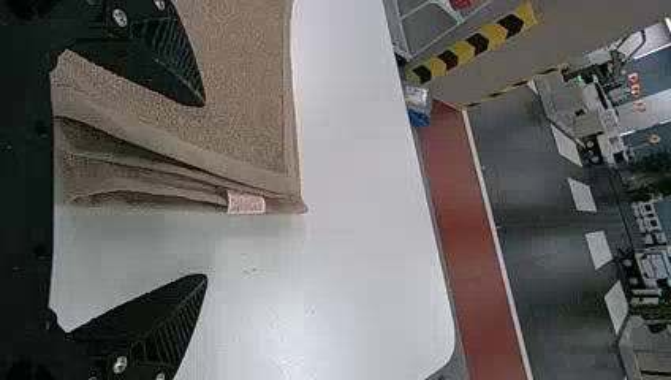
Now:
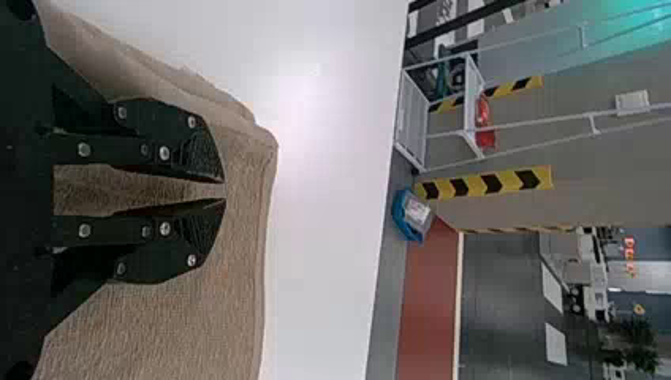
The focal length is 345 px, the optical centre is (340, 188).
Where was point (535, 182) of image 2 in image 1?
[519, 24]
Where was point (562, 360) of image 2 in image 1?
[591, 207]
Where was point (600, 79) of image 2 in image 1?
out of view
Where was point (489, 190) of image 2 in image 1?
[478, 51]
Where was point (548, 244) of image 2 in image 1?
[552, 105]
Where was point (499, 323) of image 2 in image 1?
[523, 186]
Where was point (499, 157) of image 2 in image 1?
[478, 13]
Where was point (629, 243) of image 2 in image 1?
[632, 78]
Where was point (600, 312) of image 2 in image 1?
[618, 154]
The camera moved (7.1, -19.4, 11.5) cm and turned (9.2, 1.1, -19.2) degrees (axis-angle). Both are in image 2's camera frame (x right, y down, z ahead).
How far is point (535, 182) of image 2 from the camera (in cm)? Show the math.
In image 1: (519, 24)
Lens distortion: small
Without the rotation = (519, 24) rotated by (-9.2, -1.1, 19.2) degrees = (535, 149)
Parallax in y = 149 − 182 = -33 px
Pixels from centre = 149 − 188 = -39 px
Depth = (focal length × move down − pixels from centre × move ahead) ÷ parallax = (345 × (-19.4) − (-39) × 11.5) ÷ (-33) = (-6693 − (-448.5)) ÷ (-33) = -6244.5 ÷ (-33) = 189.2 cm
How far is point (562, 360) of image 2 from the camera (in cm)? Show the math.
In image 1: (591, 207)
Lens distortion: small
Without the rotation = (591, 207) rotated by (-9.2, -1.1, 19.2) degrees = (561, 346)
Parallax in y = 346 − 360 = -14 px
Pixels from centre = 346 − 188 = 158 px
Depth = (focal length × move down − pixels from centre × move ahead) ÷ parallax = (345 × (-19.4) − 158 × 11.5) ÷ (-14) = (-6693 − 1817) ÷ (-14) = -8510 ÷ (-14) = 607.9 cm
